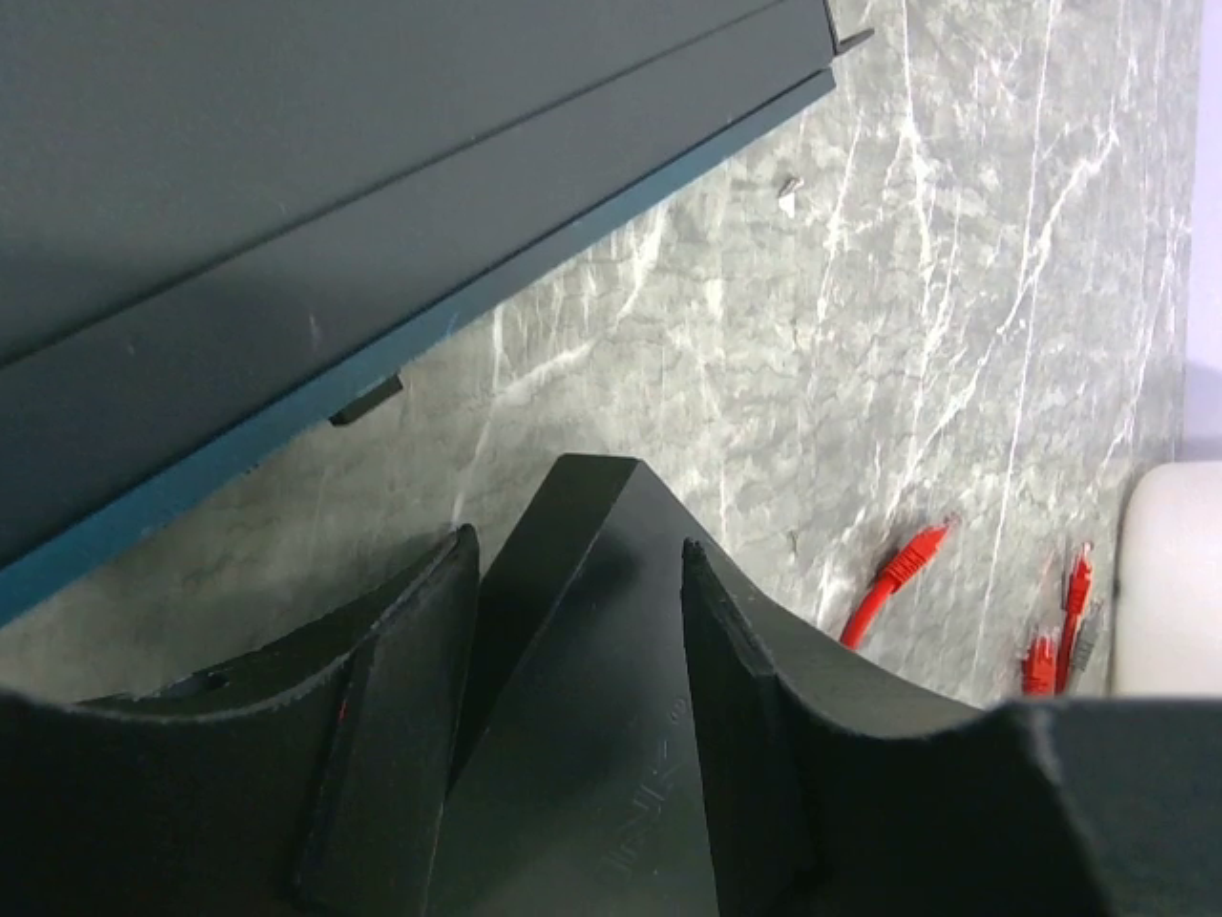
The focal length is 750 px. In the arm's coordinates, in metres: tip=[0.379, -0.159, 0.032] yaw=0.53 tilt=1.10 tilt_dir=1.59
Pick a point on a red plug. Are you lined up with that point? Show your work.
Red plug: pixel (919, 553)
Going straight down, the gripper lands at: (578, 552)
Offset right in the picture ≈ 0.174 m
Offset up in the picture ≈ -0.012 m
Picture right, in the arm's axes = (cos(yaw), sin(yaw)) = (cos(0.53), sin(0.53)) = (0.863, 0.506)
Picture up, in the arm's axes = (-sin(yaw), cos(yaw)) = (-0.506, 0.863)
Move = offset right * picture right + offset up * picture up = 0.174 * (0.863, 0.506) + (-0.012) * (-0.506, 0.863) = (0.156, 0.078) m
New position = tip + move = (0.379, -0.159) + (0.156, 0.078) = (0.535, -0.081) m
Distance to move = sqrt(0.156^2 + 0.078^2) = 0.174 m
Lined up (within 0.02 m)? 0.174 >= 0.02, so no
